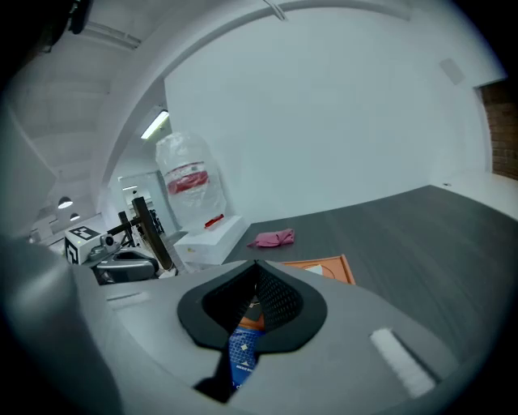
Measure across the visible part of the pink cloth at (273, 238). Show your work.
Real size ≈ 17.1 cm
Endpoints: (252, 242), (294, 236)
Size in the image = √((294 − 252)² + (242 − 236)²) = 42 px
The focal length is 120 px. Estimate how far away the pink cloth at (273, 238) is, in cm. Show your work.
Distance from the camera = focal length × real size / size in the image = 120 × 17.1 / 42 = 48.9 cm
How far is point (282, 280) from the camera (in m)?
0.074
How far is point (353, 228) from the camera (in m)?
0.374
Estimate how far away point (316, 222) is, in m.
0.511
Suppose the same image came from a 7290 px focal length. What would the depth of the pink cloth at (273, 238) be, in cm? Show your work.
Distance from the camera = focal length × real size / size in the image = 7290 × 17.1 / 42 = 2968.1 cm
